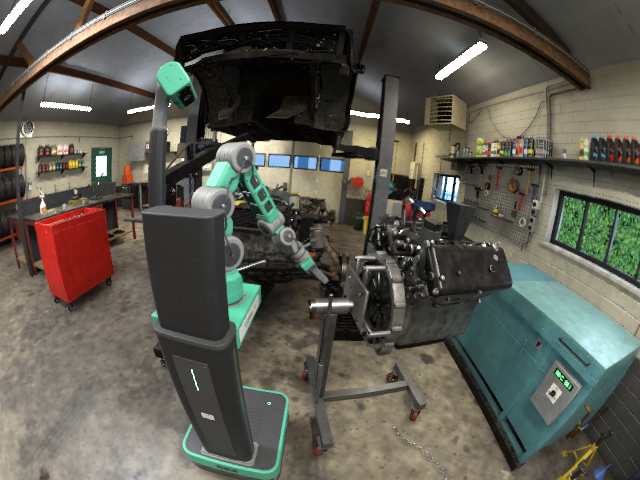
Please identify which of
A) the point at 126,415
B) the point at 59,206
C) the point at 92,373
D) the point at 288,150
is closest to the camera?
the point at 126,415

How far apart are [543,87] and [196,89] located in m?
4.754

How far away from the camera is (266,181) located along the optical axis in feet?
21.557

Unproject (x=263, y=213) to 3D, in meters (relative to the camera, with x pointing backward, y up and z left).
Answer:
(-0.842, 0.092, 0.196)

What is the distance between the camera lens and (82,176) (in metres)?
4.756

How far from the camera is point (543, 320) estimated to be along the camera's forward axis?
94.7cm

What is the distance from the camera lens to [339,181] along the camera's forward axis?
6.521 m

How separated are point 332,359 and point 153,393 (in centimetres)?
138.6

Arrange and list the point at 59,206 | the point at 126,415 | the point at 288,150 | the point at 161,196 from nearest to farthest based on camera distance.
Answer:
the point at 161,196 < the point at 126,415 < the point at 59,206 < the point at 288,150

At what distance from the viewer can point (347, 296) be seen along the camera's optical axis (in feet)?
3.885

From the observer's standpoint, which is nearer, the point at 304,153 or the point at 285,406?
the point at 285,406

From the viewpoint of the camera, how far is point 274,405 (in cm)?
109.7

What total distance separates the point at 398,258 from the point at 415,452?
1191 mm

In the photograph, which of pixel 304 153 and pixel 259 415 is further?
pixel 304 153

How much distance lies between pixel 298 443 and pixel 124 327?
72.19 inches

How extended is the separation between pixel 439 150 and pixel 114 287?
5815mm

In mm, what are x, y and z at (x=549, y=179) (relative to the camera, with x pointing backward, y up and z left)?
(-1648, 595, -2257)

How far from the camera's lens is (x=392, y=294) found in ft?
3.056

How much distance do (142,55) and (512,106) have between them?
696.9cm

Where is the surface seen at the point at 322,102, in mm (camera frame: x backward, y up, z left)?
(-2542, 1572, -29)

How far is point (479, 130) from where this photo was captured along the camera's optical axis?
2899mm

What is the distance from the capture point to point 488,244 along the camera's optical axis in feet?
2.973

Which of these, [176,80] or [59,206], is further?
[59,206]
